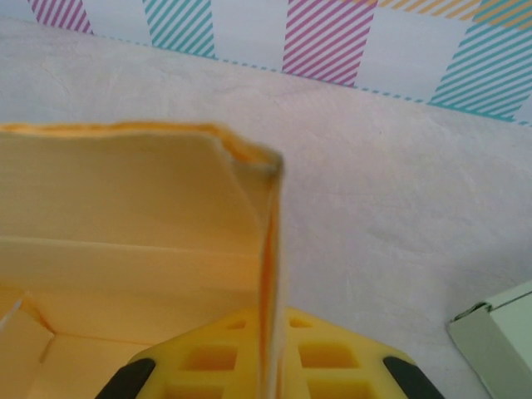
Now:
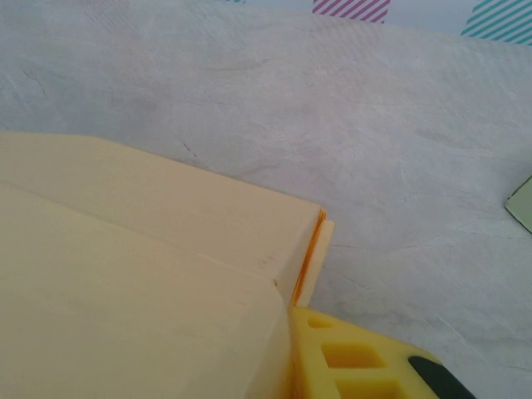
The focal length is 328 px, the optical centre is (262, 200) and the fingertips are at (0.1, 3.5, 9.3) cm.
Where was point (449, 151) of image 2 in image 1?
[399, 256]
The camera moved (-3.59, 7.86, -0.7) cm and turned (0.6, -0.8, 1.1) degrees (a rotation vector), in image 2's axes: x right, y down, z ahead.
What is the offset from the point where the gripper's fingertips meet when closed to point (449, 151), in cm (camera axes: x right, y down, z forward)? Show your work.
In image 1: (399, 256)
Lens distortion: small
Without the rotation = (399, 256) rotated by (-0.6, 0.8, -1.1) degrees = (406, 257)
Shift in y = 257 − 151 = 106 px
Pixels from centre = 257 − 200 = 57 px
Depth = (focal length × move down − pixels from centre × move ahead) ÷ shift = (328 × 7.86 − 57 × (-0.7)) ÷ 106 = (2578.08 − (-39.9)) ÷ 106 = 2617.98 ÷ 106 = 24.7 cm
Right of the camera ≈ 14.3 cm
Down from the camera ≈ -3.7 cm
Offset = (right, down, depth) − fingertips = (14.3, -3.7, 24.7) − (0.1, 3.5, 9.3) = (14.2, -7.2, 15.4) cm
Would closing now pinch that exact spot? no
